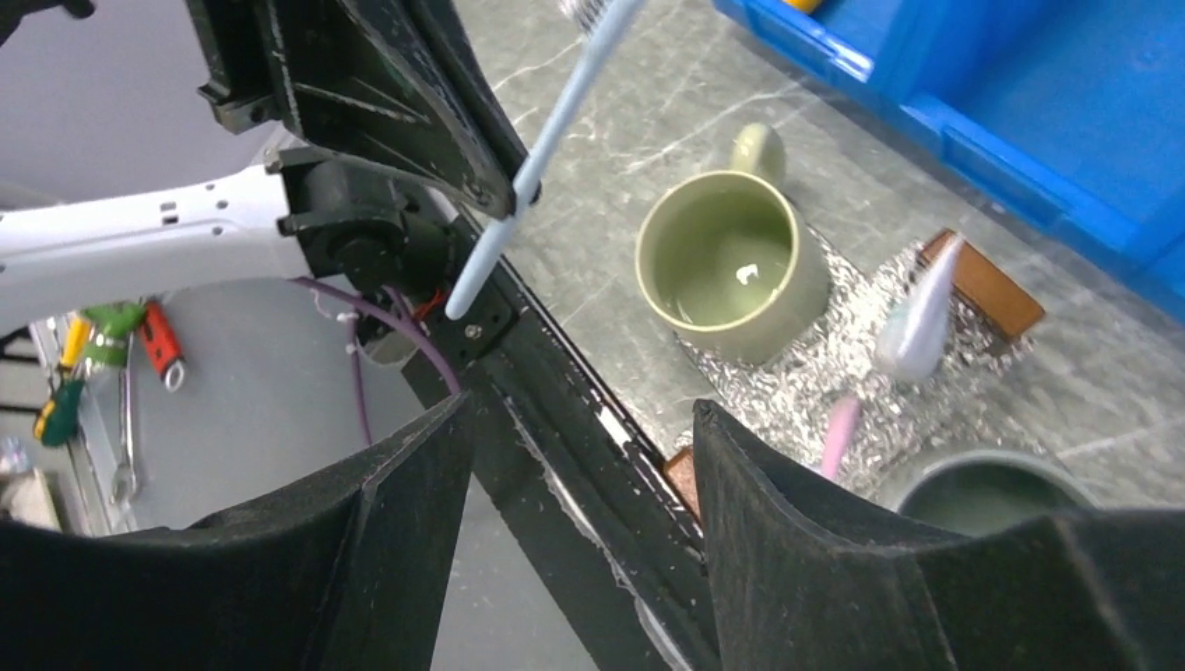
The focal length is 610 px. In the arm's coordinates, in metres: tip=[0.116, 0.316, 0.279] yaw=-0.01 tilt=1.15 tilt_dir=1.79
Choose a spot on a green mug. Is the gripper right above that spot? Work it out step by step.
Green mug: at (730, 266)
Going straight down, the gripper lands at: (787, 447)
Offset right in the image ≈ -0.029 m
Offset up in the image ≈ 0.122 m
Image right, in the arm's axes = (cos(yaw), sin(yaw)) = (cos(-0.01), sin(-0.01)) = (1.000, -0.010)
Image up, in the arm's axes = (-sin(yaw), cos(yaw)) = (0.010, 1.000)
Move = offset right * image right + offset up * image up = -0.029 * (1.000, -0.010) + 0.122 * (0.010, 1.000) = (-0.028, 0.122) m
Target = tip + move = (0.116, 0.316) + (-0.028, 0.122) = (0.088, 0.438) m
Distance to move = sqrt((-0.028)^2 + 0.122^2) = 0.125 m
Lined up (within 0.02 m)? 0.125 >= 0.02, so no
